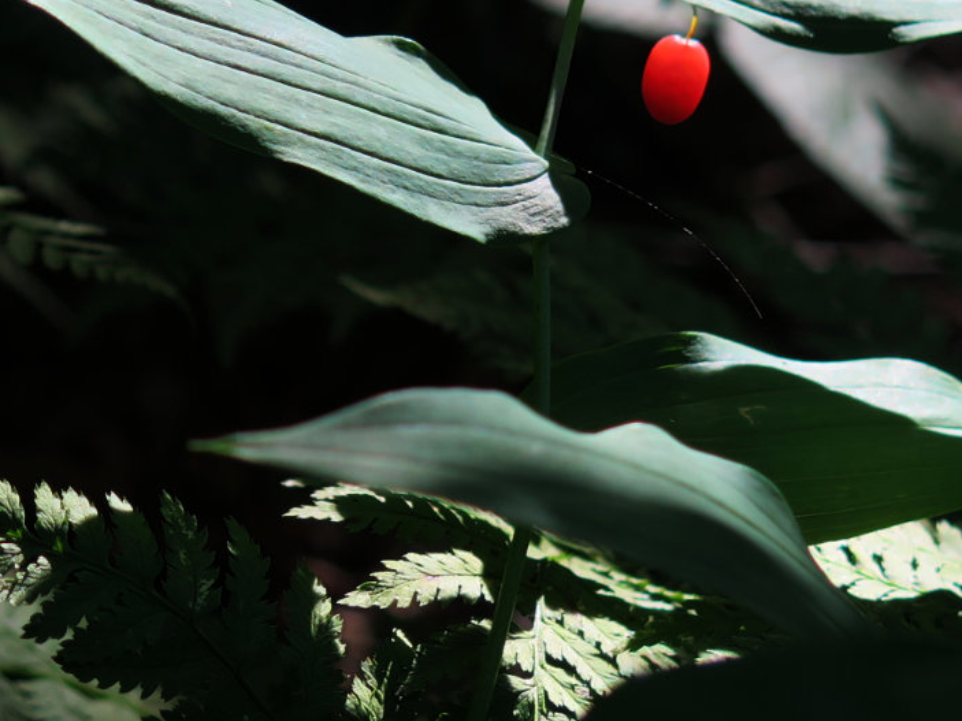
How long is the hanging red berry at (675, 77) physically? 0.6 inches
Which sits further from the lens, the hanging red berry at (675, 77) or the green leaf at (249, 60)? the hanging red berry
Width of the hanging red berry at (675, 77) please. 0.3 inches
